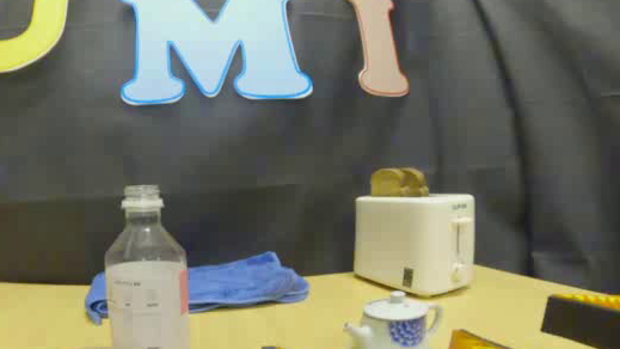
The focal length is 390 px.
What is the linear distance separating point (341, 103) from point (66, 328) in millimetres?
731

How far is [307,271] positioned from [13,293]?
0.60 meters

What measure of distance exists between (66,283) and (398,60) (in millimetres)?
968

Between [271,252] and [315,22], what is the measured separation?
60.1cm

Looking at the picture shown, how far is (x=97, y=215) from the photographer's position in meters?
0.63

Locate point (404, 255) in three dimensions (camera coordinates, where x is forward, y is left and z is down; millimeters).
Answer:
(634, -170, 148)

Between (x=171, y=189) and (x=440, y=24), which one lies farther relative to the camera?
(x=440, y=24)

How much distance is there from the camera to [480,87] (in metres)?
1.07

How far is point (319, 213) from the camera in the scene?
2.653ft

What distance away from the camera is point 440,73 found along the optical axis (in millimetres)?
995

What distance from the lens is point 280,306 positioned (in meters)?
0.59

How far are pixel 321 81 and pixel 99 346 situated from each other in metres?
0.72

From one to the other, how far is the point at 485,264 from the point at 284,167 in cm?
69.7

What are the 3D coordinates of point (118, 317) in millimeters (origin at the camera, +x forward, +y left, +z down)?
(238, 134, 122)

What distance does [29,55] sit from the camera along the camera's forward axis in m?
0.59

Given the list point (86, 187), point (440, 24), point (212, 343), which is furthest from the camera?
point (440, 24)

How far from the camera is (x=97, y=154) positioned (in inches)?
25.10

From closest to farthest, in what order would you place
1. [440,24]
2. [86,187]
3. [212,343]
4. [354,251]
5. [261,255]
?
1. [212,343]
2. [86,187]
3. [261,255]
4. [354,251]
5. [440,24]

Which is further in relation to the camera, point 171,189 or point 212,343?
point 171,189

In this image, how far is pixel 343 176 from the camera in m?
0.84

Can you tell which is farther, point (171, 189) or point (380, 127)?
point (380, 127)

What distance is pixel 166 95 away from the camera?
0.70 metres

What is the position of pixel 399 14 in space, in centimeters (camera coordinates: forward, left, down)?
(96.7, -28.7, -48.4)
